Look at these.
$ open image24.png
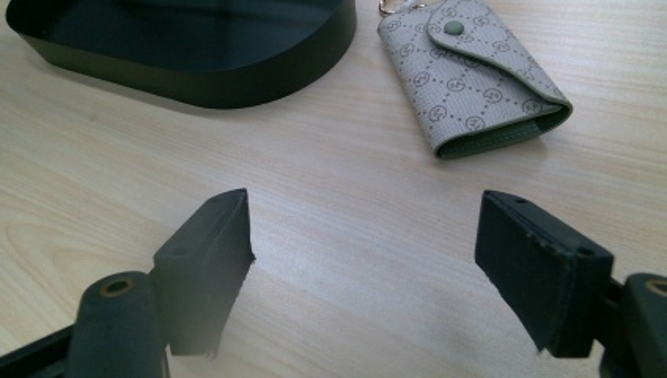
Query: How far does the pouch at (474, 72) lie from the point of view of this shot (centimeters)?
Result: 16.7 cm.
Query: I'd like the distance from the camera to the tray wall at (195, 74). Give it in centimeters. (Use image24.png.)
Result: 19.1 cm.
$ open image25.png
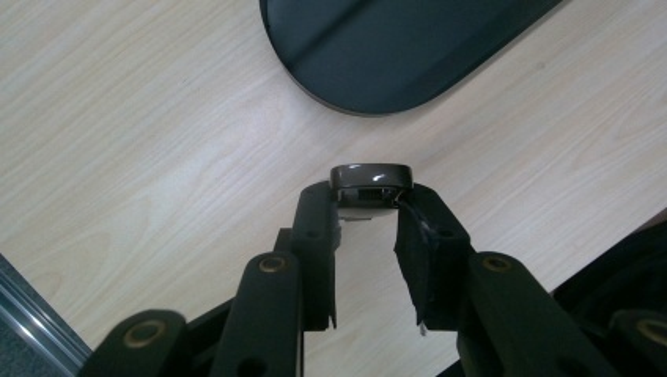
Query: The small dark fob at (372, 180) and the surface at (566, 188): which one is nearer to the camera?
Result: The small dark fob at (372, 180).
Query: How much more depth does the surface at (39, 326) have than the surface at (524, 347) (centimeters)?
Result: 20.7 cm.
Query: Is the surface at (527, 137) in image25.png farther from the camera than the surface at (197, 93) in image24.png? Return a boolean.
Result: True
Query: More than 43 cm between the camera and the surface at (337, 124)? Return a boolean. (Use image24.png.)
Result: False
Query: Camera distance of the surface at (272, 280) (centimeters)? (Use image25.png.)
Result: 6.6 cm.
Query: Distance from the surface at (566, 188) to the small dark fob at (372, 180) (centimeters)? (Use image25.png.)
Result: 23.5 cm.
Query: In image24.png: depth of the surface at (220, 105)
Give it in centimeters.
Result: 20.8 cm.
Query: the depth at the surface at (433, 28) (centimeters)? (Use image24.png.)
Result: 18.0 cm.
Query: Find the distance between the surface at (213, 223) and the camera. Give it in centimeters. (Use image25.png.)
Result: 25.5 cm.
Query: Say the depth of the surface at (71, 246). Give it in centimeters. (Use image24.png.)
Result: 17.6 cm.
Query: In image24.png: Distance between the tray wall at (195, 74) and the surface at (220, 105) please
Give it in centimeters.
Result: 2.3 cm.
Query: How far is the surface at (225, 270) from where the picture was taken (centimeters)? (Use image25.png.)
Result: 25.9 cm.
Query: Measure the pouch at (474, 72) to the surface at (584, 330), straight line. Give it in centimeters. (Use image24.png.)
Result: 13.3 cm.
